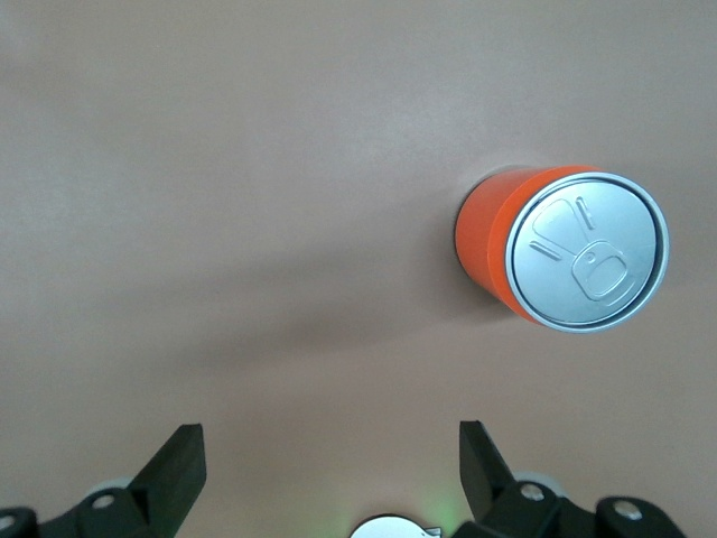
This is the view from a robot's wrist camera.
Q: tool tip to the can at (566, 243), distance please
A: 14 in in a straight line.
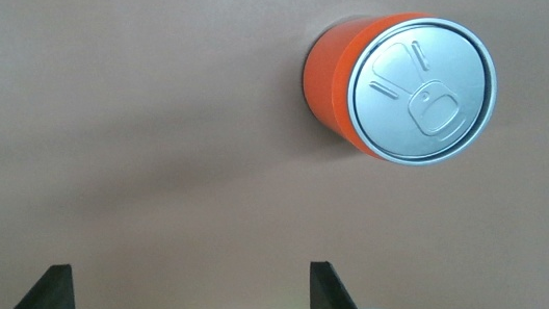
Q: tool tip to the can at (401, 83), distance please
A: 14 in in a straight line.
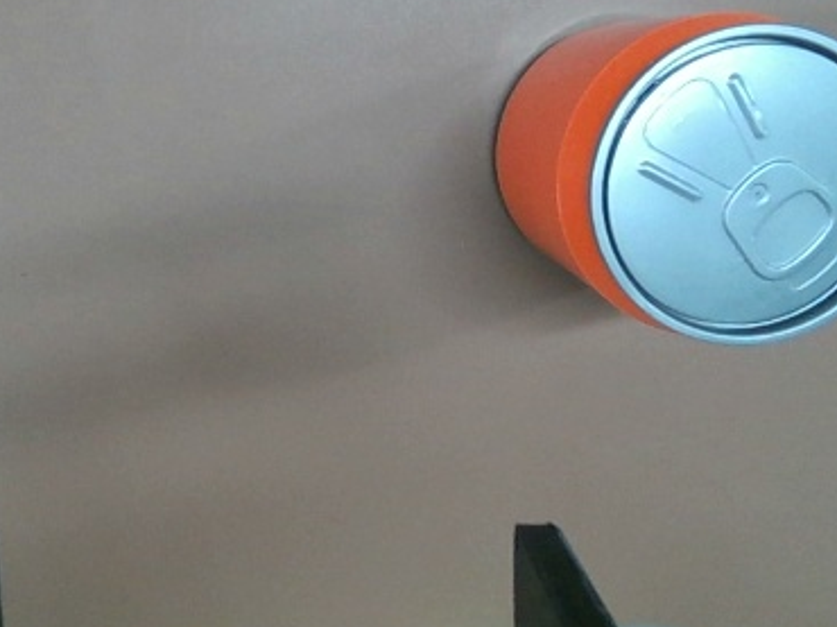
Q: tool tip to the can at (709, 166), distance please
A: 14 in in a straight line.
